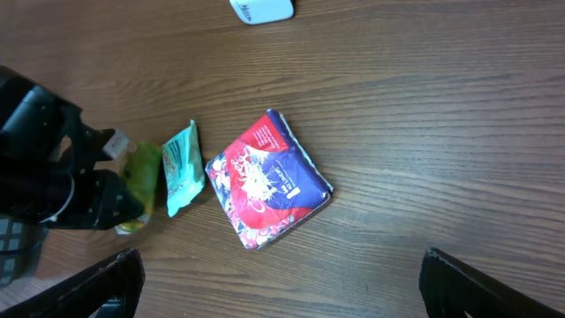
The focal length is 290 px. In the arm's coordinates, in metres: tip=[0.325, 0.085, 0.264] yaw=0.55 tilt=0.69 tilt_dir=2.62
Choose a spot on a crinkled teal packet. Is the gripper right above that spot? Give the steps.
Crinkled teal packet: pixel (181, 149)
Where the gripper would land: (362, 221)
Gap right in the picture ≈ -0.264 m
Gap up in the picture ≈ 0.102 m
Picture right, in the arm's axes = (cos(yaw), sin(yaw)) = (cos(0.55), sin(0.55)) = (0.853, 0.523)
Picture up, in the arm's axes = (-sin(yaw), cos(yaw)) = (-0.523, 0.853)
Move = gap right × picture right + gap up × picture up = -0.264 × (0.853, 0.523) + 0.102 × (-0.523, 0.853) = (-0.279, -0.051) m
New position = tip + move = (0.325, 0.085) + (-0.279, -0.051) = (0.046, 0.034) m
Distance to move = √((-0.279)² + (-0.051)²) = 0.284 m
Lined up (within 0.02 m)? 0.284 ≥ 0.02, so no
